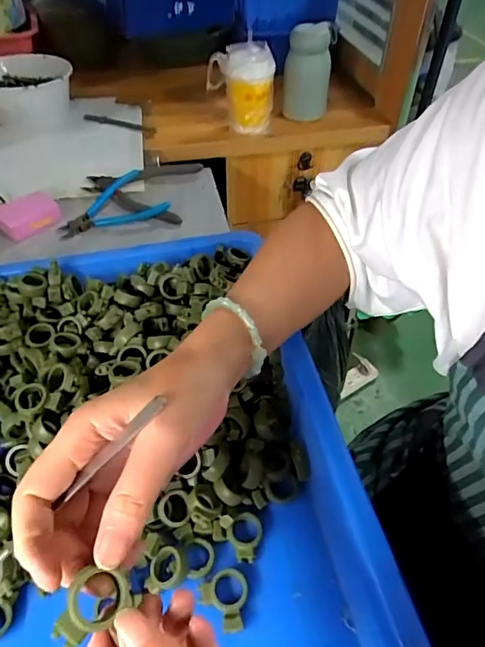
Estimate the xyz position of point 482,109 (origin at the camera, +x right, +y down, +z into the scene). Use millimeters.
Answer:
(133, -119, 257)

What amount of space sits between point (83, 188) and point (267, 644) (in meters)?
0.627

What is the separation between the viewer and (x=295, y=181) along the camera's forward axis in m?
0.864

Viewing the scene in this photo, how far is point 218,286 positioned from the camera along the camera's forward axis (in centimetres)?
41.9

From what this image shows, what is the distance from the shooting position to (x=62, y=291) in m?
0.446

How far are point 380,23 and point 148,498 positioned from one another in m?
0.951

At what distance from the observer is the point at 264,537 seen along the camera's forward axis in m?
0.353

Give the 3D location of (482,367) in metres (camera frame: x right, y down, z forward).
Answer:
(0.144, 0.026, 0.278)

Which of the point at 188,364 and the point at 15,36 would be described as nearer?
the point at 188,364

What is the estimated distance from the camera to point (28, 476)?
0.750ft

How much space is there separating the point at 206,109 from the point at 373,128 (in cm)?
31.4

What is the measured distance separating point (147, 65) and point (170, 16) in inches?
7.96

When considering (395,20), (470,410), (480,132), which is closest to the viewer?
(480,132)

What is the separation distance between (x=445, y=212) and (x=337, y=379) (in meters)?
0.794

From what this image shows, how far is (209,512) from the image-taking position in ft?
1.126

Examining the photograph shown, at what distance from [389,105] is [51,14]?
735 millimetres

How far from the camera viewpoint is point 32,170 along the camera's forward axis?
800mm

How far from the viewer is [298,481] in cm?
37.5

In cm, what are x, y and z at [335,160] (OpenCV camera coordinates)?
(17.0, -29.7, 84.6)

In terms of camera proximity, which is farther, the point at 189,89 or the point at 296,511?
the point at 189,89

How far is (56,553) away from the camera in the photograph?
0.219 m

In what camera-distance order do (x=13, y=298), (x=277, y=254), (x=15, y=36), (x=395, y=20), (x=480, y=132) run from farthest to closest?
(x=15, y=36), (x=395, y=20), (x=13, y=298), (x=277, y=254), (x=480, y=132)
